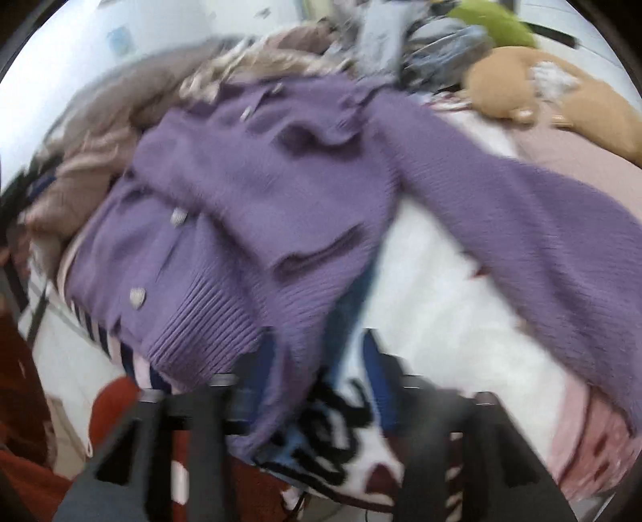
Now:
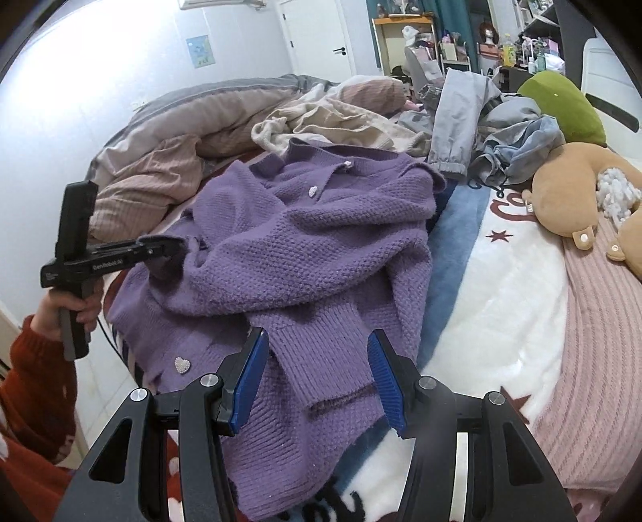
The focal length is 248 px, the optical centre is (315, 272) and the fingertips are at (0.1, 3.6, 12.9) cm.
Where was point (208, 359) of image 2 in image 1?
[163, 281]
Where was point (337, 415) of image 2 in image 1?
[311, 276]
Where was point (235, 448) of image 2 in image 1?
[203, 356]
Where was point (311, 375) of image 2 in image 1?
[275, 230]
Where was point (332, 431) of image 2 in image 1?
[308, 294]
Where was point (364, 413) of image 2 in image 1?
[340, 271]
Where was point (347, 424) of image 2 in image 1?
[323, 283]
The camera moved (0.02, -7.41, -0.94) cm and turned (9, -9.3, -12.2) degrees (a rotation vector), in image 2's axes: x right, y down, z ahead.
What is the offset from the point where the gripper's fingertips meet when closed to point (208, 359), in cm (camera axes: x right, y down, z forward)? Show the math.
Same point in image 1: (163, 281)
Lens distortion: too large to triangulate
Depth by eye ≈ 22.3 cm
Right of the camera ≈ -10.8 cm
Down from the camera ≈ 8.8 cm
Offset = (right, down, depth) − fingertips = (-10.8, 8.8, 22.3) − (0.1, 3.6, 12.9) = (-10.9, 5.2, 9.4) cm
Between the fingers? no
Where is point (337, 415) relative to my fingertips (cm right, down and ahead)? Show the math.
Same point in image 1: (311, 276)
Lens distortion: too large to triangulate
Depth by eye ≈ 15.3 cm
Right of the camera ≈ 1.6 cm
Down from the camera ≈ 10.1 cm
Offset = (right, down, depth) − fingertips = (1.6, 10.1, 15.3) − (0.1, 3.6, 12.9) = (1.5, 6.5, 2.4) cm
Between the fingers? no
